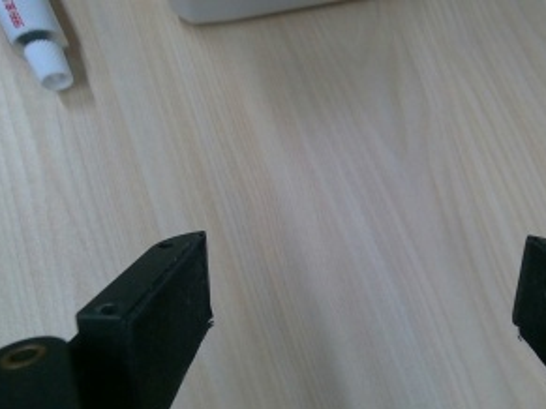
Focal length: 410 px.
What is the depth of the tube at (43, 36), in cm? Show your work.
Real size: about 2.0 cm
Edges: (18, 49), (60, 28)
Size in the image = sqrt((60 - 18)^2 + (49 - 28)^2) = 47 px
Depth = focal length * real size / size in the image = 410 * 2.0 / 47 = 17.4 cm
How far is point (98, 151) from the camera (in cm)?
19.0
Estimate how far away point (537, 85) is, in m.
0.256
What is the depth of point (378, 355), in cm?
20.8
